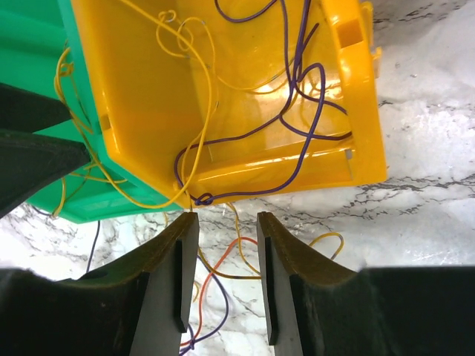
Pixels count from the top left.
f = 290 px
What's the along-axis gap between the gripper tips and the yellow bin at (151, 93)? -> 59 mm.
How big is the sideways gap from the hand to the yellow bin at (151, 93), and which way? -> 42 mm to the left.
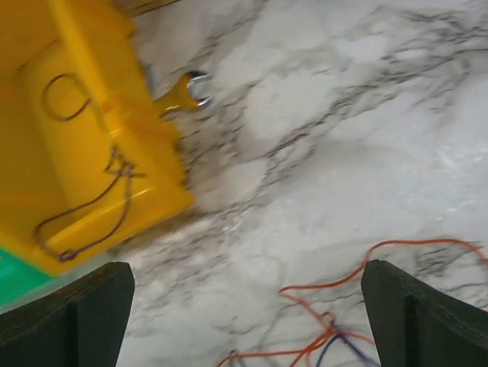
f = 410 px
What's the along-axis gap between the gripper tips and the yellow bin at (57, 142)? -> 170 mm.
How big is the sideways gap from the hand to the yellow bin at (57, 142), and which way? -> 153 mm to the left.
